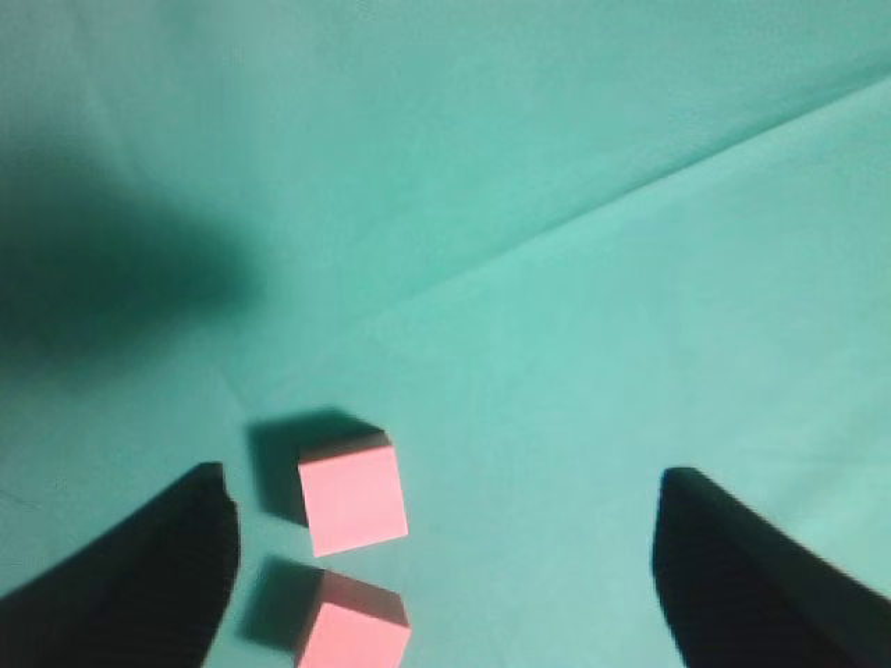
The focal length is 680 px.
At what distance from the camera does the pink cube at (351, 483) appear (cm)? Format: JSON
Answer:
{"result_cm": 22}
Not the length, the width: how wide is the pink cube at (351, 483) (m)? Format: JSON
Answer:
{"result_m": 0.03}
